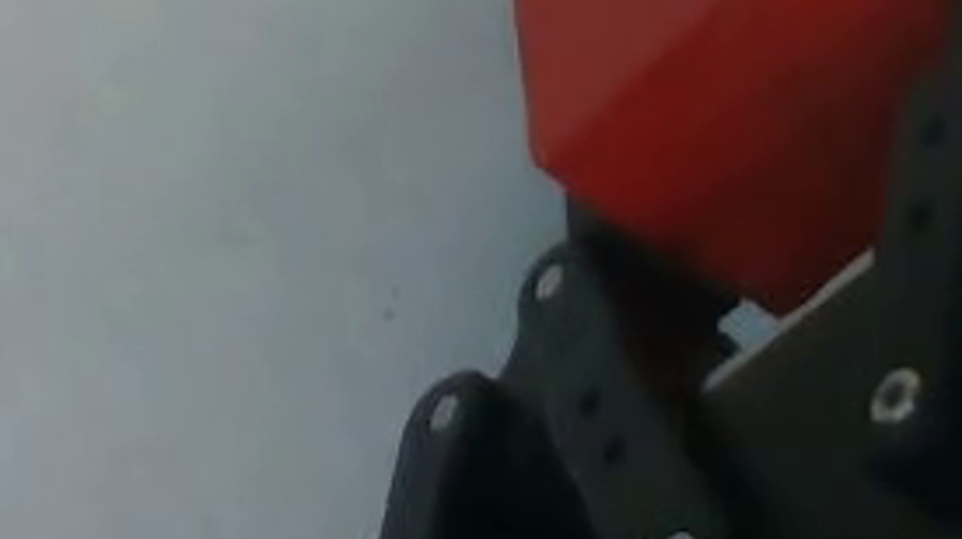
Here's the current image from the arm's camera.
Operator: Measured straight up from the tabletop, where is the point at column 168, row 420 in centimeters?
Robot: approximately 0.0 centimetres
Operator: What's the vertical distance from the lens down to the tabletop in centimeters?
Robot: approximately 24.3 centimetres
